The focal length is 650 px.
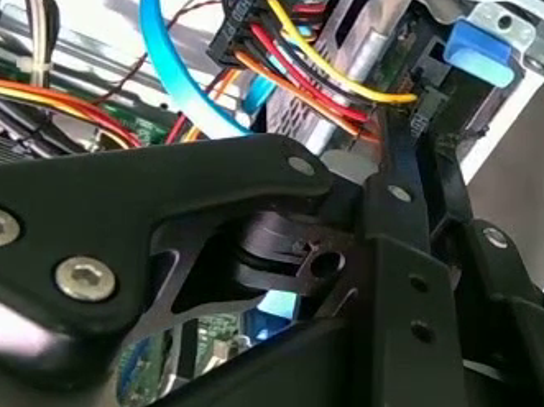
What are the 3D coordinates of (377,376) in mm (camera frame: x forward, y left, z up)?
(73, -12, -20)

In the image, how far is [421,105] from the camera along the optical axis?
6.33 inches

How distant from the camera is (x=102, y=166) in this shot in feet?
0.301

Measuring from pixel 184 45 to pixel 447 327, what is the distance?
251mm

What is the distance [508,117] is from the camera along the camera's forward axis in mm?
163

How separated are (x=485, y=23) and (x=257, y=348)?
0.327 feet

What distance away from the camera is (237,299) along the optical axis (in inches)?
4.54

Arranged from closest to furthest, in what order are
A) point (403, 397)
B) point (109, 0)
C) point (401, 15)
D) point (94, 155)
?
point (403, 397), point (94, 155), point (401, 15), point (109, 0)

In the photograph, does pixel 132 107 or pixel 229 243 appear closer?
pixel 229 243

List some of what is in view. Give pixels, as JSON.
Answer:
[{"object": "cables", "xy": [311, 51]}]

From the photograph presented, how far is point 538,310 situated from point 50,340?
69 millimetres

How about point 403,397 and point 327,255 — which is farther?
point 327,255

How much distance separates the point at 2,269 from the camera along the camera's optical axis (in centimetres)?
7.1

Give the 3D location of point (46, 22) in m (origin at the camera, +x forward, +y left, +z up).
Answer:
(0.243, 0.080, 0.065)

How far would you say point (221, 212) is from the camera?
97 mm

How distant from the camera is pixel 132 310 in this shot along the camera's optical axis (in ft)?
0.242

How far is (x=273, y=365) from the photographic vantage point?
0.078 meters
